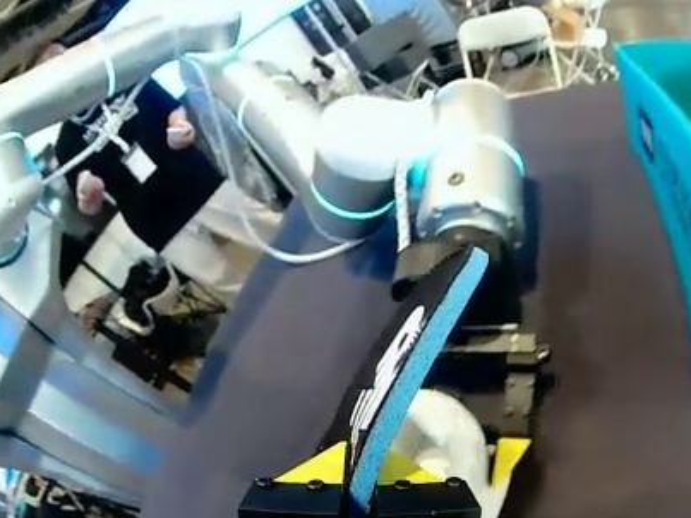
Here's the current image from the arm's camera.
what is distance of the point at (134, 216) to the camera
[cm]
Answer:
115.1
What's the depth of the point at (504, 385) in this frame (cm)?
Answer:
26.7
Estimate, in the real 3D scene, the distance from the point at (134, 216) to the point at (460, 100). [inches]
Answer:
47.3
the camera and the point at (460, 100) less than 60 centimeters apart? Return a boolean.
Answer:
true
